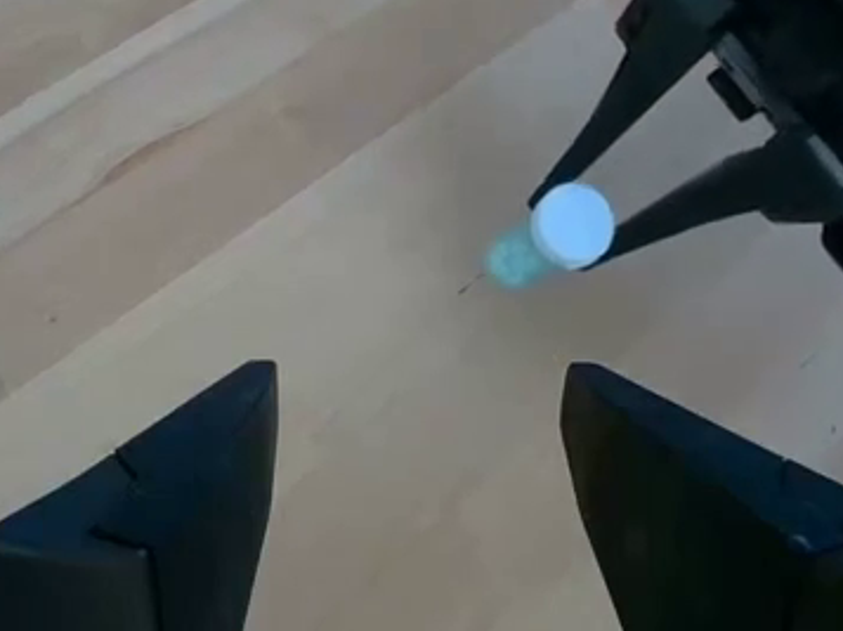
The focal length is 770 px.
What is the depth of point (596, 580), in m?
0.316
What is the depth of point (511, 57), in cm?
35.4
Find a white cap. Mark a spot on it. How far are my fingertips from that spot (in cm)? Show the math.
Where the fingertips would meet: pixel (422, 405), depth ≈ 11.0 cm
White cap: pixel (572, 225), depth ≈ 25.2 cm
Ahead = object depth − fingertip depth = 25.2 − 11.0 = 14.2 cm
Right of the fingertips ≈ 6.3 cm
Down from the fingertips ≈ -3.4 cm
Straight-line distance = √(ahead² + right² + down²) = √(14.2² + 6.3² + (-3.4)²) = 15.9 cm
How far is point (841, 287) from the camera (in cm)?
36.3
